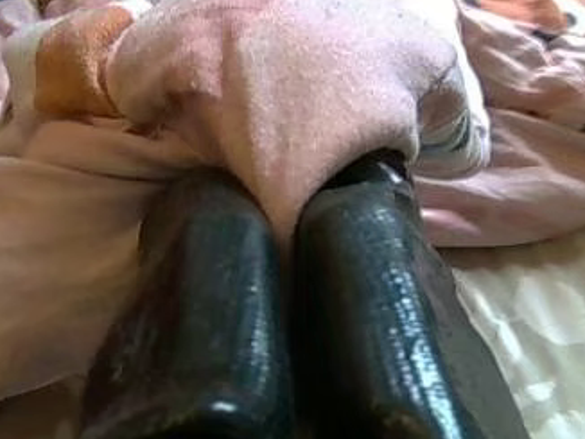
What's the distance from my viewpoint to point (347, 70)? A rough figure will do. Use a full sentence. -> Point (347, 70) sits 8 centimeters from the camera.
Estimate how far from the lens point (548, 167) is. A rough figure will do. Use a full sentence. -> From the viewpoint of this photo, point (548, 167) is 46 centimeters away.
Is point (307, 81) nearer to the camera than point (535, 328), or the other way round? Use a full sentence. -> Between point (535, 328) and point (307, 81), the one closer to the camera is point (307, 81).
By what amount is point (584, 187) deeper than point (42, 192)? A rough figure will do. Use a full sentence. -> From the viewpoint, point (584, 187) is farther than point (42, 192) by approximately 36 centimeters.
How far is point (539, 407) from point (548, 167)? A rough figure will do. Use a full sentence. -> The vector from point (539, 407) to point (548, 167) has a length of 15 centimeters.
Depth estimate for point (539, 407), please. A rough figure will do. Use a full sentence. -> From the viewpoint of this photo, point (539, 407) is 40 centimeters away.
